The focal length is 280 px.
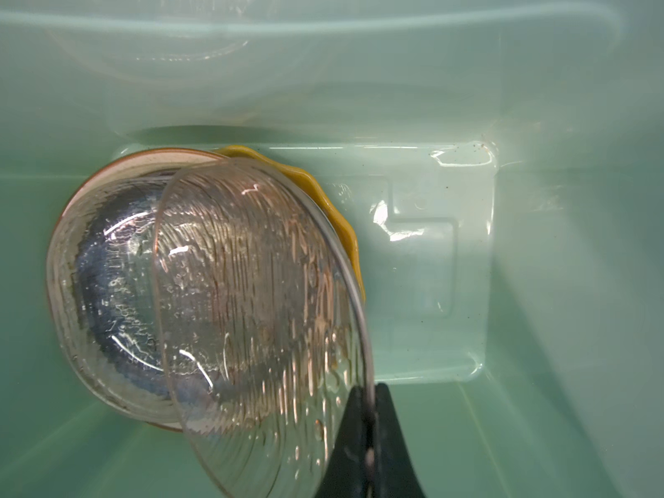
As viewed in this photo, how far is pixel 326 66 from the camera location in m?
0.102

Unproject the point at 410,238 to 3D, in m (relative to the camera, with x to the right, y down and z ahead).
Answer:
(0.069, -0.008, 0.230)

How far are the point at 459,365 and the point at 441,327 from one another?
4.0 centimetres

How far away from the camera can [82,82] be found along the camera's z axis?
0.125 m

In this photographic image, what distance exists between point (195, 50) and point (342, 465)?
122 millimetres

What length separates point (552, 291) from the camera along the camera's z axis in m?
0.159

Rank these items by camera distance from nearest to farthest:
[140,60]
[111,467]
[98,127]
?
[140,60] < [98,127] < [111,467]

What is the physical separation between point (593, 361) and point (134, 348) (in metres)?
0.270

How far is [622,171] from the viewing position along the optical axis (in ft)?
0.369

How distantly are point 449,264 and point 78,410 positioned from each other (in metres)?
0.288

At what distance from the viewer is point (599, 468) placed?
0.130m

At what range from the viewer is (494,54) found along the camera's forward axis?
0.087 metres

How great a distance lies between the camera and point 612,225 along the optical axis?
0.119 meters

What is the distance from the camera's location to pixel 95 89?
0.131 m

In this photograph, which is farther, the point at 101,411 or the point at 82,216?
the point at 101,411

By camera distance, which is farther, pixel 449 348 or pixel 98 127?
pixel 449 348

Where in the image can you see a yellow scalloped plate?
[346,235]

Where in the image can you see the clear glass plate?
[252, 301]

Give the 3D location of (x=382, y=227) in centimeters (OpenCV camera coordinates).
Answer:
(4.5, -1.7, 23.0)
